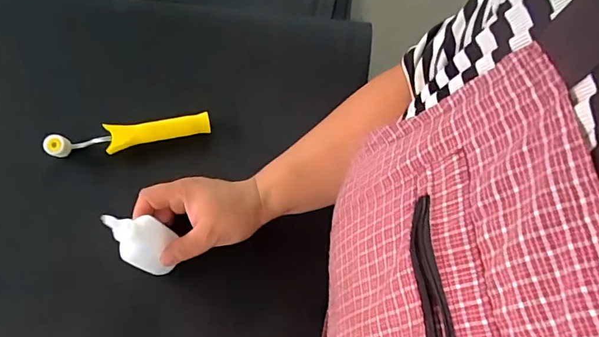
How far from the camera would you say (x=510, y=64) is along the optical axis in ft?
0.770

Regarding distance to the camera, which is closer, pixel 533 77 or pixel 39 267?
pixel 533 77

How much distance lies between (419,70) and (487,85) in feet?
0.574

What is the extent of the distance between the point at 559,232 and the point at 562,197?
0.014m

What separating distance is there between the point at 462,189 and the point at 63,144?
45.6cm

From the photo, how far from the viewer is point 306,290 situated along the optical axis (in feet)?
1.485

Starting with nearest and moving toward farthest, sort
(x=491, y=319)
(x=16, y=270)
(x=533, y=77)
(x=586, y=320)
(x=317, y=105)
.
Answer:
(x=586, y=320), (x=491, y=319), (x=533, y=77), (x=16, y=270), (x=317, y=105)

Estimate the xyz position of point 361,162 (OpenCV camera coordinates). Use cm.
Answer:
(4.4, -0.5, 33.4)

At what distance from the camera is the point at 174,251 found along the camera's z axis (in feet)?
1.348

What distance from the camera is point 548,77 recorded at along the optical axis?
21.6 cm

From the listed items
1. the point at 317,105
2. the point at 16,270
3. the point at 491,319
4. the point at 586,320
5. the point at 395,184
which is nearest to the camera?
the point at 586,320

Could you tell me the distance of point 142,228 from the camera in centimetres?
38.0

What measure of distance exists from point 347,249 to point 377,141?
79 millimetres

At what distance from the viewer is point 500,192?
21.6cm

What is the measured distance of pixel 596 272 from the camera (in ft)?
0.575

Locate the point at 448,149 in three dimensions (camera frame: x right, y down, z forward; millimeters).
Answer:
(79, -11, 253)

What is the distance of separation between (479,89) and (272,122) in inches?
14.57

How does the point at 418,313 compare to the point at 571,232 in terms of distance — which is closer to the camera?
the point at 571,232

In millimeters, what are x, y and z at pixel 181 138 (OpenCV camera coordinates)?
(-155, -40, 547)

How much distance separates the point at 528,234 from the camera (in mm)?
196

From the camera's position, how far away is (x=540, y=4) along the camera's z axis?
0.767 feet

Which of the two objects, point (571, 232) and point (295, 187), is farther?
point (295, 187)

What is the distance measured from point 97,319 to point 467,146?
37.6 cm
